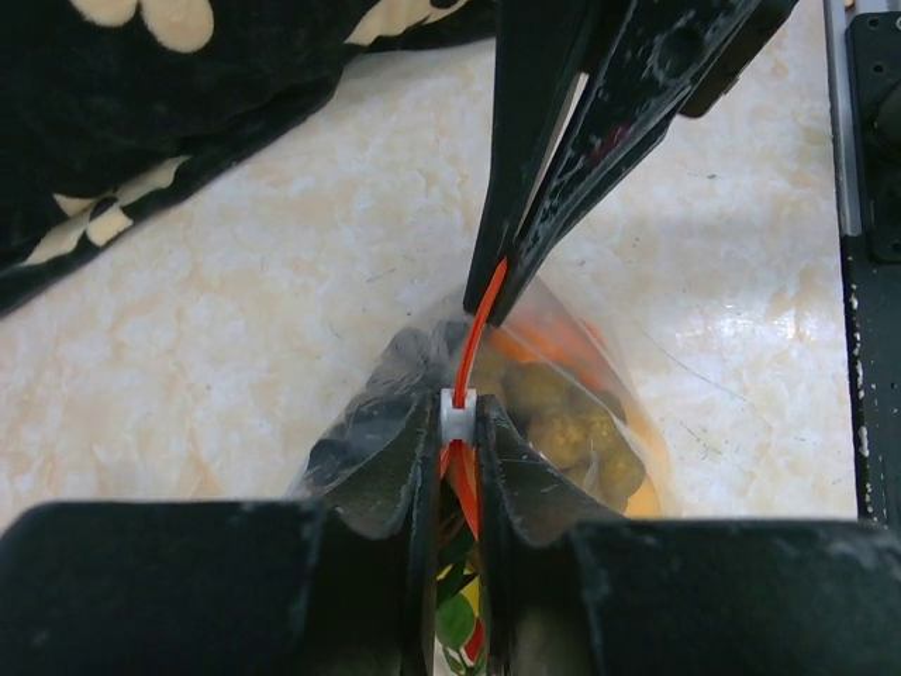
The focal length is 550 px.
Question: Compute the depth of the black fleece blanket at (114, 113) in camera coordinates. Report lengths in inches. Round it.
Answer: roughly 15 in

